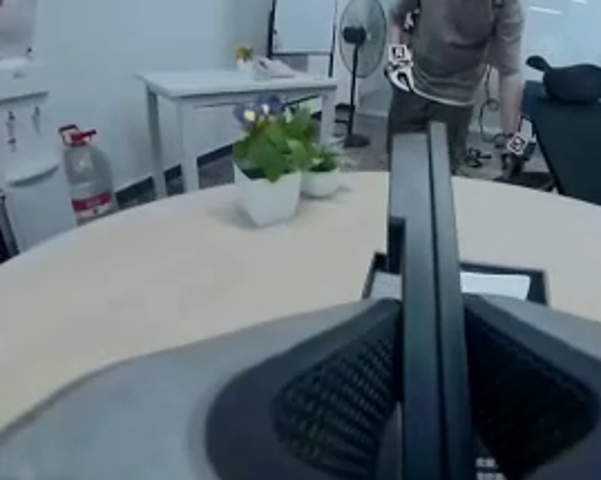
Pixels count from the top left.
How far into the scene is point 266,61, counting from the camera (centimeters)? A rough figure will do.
164 centimeters
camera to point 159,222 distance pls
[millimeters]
461 millimeters
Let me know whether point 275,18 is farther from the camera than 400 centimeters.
no
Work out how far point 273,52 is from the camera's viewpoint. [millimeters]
2358 millimeters
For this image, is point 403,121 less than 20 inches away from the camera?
no
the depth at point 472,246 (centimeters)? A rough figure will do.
39 centimeters
